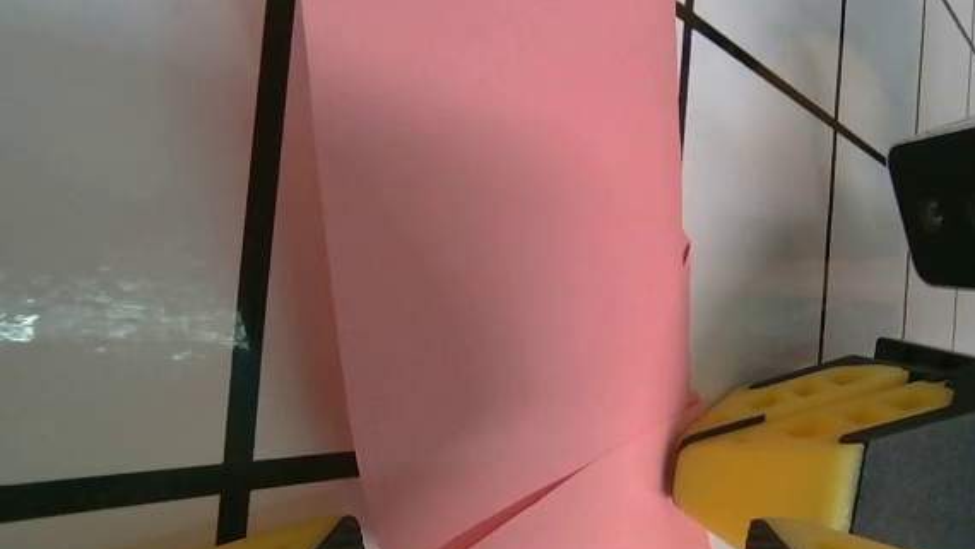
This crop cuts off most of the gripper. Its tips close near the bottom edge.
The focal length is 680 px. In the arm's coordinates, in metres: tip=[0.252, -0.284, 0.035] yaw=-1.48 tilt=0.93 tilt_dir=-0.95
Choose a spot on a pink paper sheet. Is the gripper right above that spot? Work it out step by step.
Pink paper sheet: pixel (491, 57)
Going straight down, the gripper lands at: (438, 507)
Error right in the picture ≈ 0.014 m
Error up in the picture ≈ 0.075 m
Picture right, in the arm's axes = (cos(yaw), sin(yaw)) = (cos(-1.48), sin(-1.48)) = (0.091, -0.996)
Picture up, in the arm's axes = (-sin(yaw), cos(yaw)) = (0.996, 0.091)
Move = error right × picture right + error up × picture up = 0.014 × (0.091, -0.996) + 0.075 × (0.996, 0.091) = (0.076, -0.007) m
Target = tip + move = (0.252, -0.284) + (0.076, -0.007) = (0.328, -0.291) m
Distance to move = √(0.076² + (-0.007)²) = 0.076 m
Lined up (within 0.02 m)? 0.076 ≥ 0.02, so no
